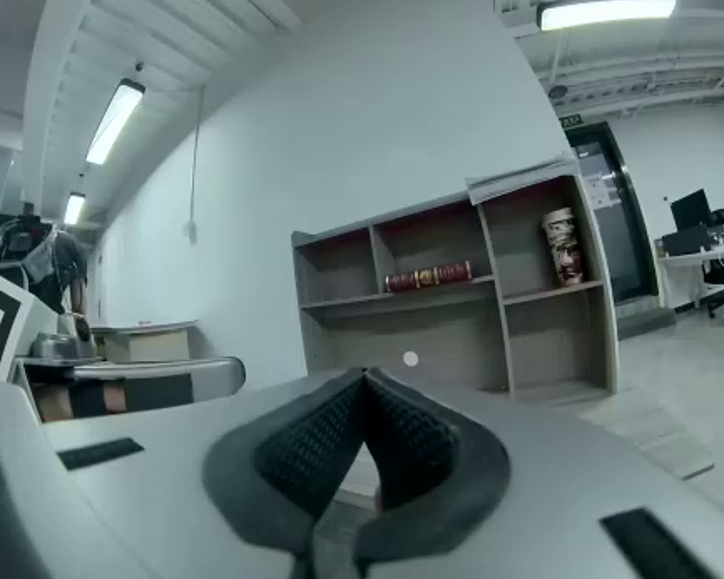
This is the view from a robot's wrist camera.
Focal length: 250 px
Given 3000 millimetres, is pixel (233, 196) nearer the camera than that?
Yes.
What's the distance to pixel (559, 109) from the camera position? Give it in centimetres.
Approximately 196.1 centimetres.
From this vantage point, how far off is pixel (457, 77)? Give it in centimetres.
66.4 centimetres.
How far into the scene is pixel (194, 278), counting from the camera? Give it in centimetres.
That's 139.3 centimetres.
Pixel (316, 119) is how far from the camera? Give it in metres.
Maybe 0.941 metres.
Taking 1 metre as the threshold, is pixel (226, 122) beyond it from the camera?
Yes.
